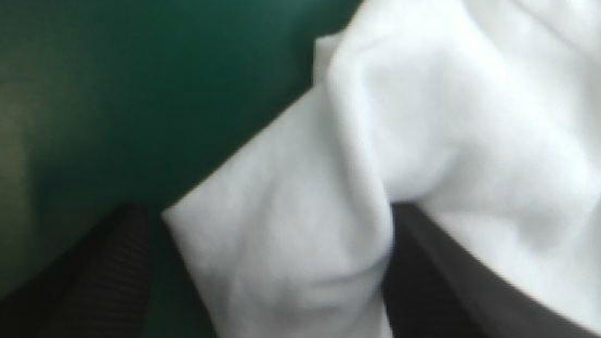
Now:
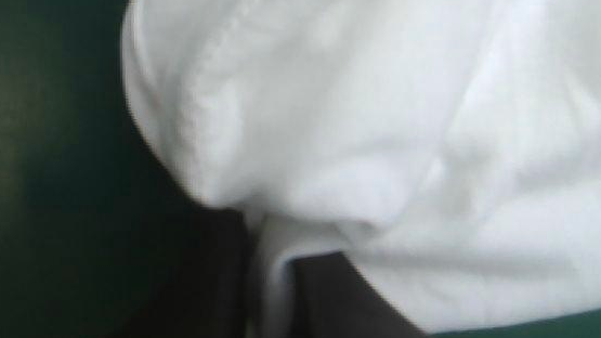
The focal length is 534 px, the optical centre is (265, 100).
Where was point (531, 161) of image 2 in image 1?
out of view
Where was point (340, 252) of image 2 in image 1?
on the gripper
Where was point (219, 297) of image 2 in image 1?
on the gripper
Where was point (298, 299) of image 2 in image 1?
on the gripper
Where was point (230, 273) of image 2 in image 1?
on the gripper
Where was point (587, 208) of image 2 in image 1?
out of view
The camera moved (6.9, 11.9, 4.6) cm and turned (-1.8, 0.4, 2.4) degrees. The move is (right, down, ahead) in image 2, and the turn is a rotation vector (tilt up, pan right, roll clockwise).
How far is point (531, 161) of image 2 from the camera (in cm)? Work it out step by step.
Same point in image 1: out of view, so can't triangulate
Depth by eye ≈ 11.6 cm
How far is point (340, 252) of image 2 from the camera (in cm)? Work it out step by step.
Same point in image 1: it moves with the camera, so can't triangulate
Depth by eye ≈ 9.3 cm
